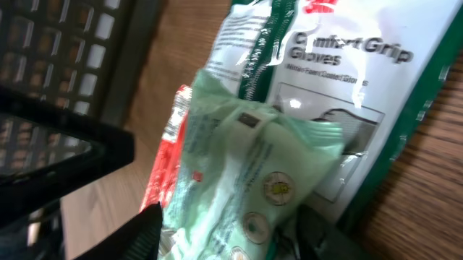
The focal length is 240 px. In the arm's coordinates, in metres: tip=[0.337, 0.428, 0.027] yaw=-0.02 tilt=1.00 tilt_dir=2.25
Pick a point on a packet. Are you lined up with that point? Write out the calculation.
Packet: at (344, 61)
Spot straight below the gripper: (238, 214)
Offset right in the image ≈ 0.045 m
Offset up in the image ≈ 0.062 m
Image right, in the arm's axes = (cos(yaw), sin(yaw)) = (cos(-0.02), sin(-0.02)) = (1.000, -0.020)
Image up, in the arm's axes = (-sin(yaw), cos(yaw)) = (0.020, 1.000)
Move = offset right * image right + offset up * image up = 0.045 * (1.000, -0.020) + 0.062 * (0.020, 1.000) = (0.046, 0.061) m
Target = tip + move = (0.337, 0.428) + (0.046, 0.061) = (0.383, 0.489) m
Length of the move = sqrt(0.046^2 + 0.061^2) = 0.076 m
Lined up (within 0.02 m)? 0.076 >= 0.02, so no
